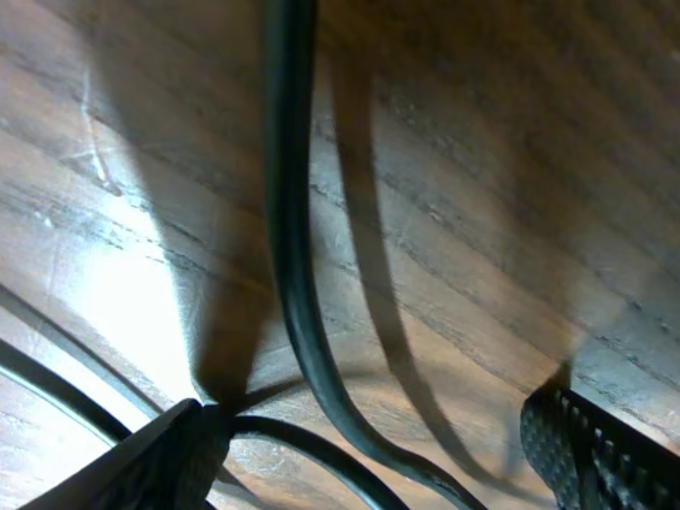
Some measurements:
If I'm looking through this camera, how far away is the spot at (275, 320)? I need it in centimetres. Roughly is fine. Number only. 8
For the spot at (628, 459) and the spot at (429, 395), which is farther from the camera? spot at (429, 395)
How far from the camera would you say the spot at (643, 95) is? I need it in centimetres. Roughly is fine. Number only. 5
What's the range from the camera to the spot at (612, 138)? I need it in centimetres. Roughly is fine. Number only. 6
